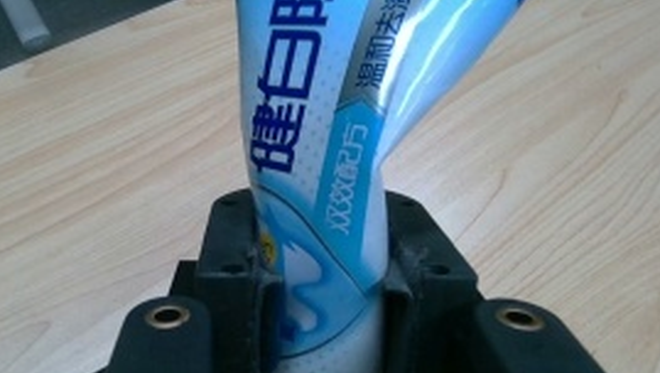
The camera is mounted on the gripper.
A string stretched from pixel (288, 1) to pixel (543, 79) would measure 0.320 metres.
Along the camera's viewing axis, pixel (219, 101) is 0.322 metres out.
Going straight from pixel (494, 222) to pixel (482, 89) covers 0.098 metres.
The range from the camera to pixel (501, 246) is 0.289 metres.
